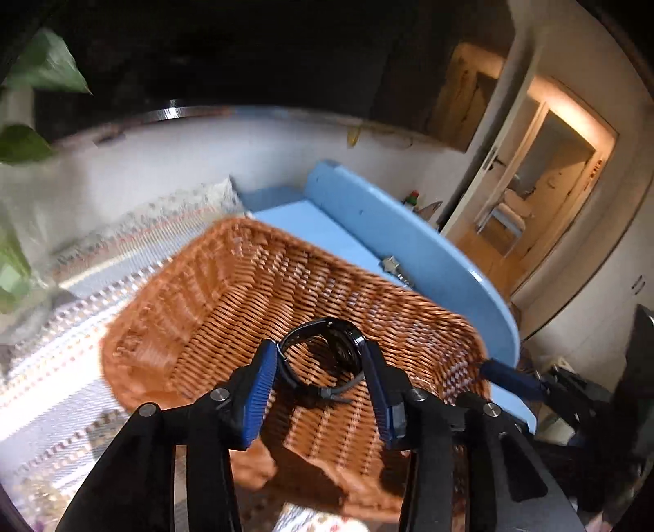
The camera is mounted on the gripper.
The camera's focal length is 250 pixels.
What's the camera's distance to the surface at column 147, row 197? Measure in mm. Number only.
258
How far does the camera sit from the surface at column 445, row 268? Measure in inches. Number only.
11.9
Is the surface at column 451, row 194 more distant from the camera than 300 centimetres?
no
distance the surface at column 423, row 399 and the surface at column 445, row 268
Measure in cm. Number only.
26.7
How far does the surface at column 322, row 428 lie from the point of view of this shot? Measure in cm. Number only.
17.2
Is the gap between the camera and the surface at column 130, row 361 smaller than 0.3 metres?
yes
